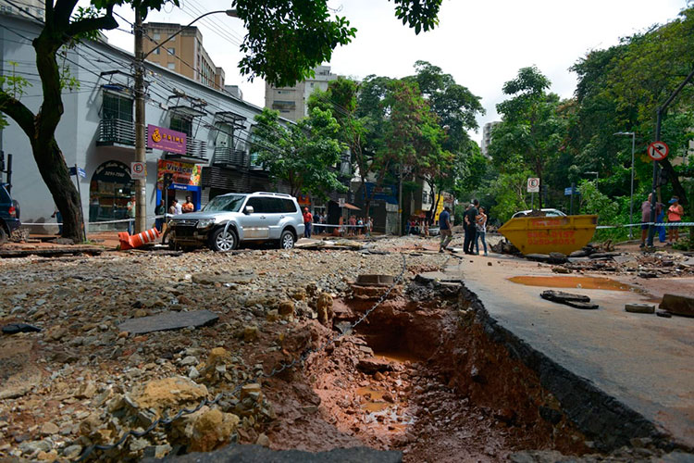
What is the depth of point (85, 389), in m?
2.443
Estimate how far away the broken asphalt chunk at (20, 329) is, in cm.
335.4
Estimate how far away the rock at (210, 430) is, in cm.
204.9
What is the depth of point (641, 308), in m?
4.297
